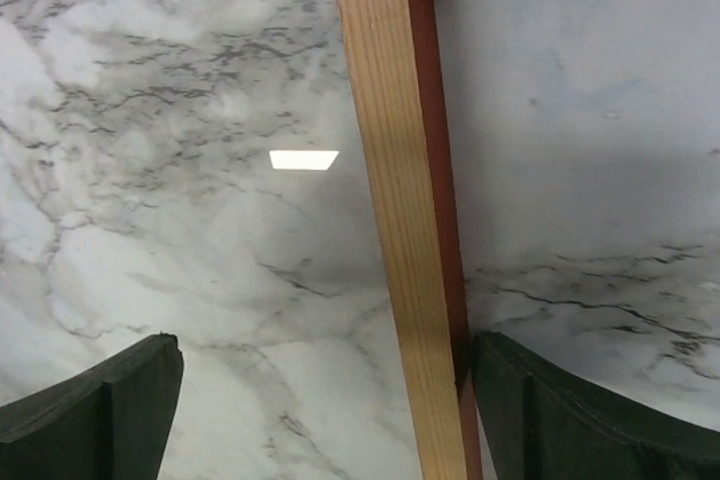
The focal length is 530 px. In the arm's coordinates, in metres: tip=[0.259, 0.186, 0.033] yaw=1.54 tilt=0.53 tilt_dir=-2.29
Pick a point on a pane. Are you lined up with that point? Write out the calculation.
Pane: pixel (107, 96)
Spot straight below the gripper: (353, 310)
Offset right in the picture ≈ -0.080 m
Offset up in the picture ≈ 0.060 m
Picture right, in the arm's axes = (cos(yaw), sin(yaw)) = (cos(1.54), sin(1.54)) = (0.031, 1.000)
Picture up, in the arm's axes = (-sin(yaw), cos(yaw)) = (-1.000, 0.031)
Move = offset right × picture right + offset up × picture up = -0.080 × (0.031, 1.000) + 0.060 × (-1.000, 0.031) = (-0.062, -0.078) m
New position = tip + move = (0.259, 0.186) + (-0.062, -0.078) = (0.197, 0.108) m
Length of the move = √((-0.062)² + (-0.078)²) = 0.100 m
Lined up (within 0.02 m)? 0.100 ≥ 0.02, so no
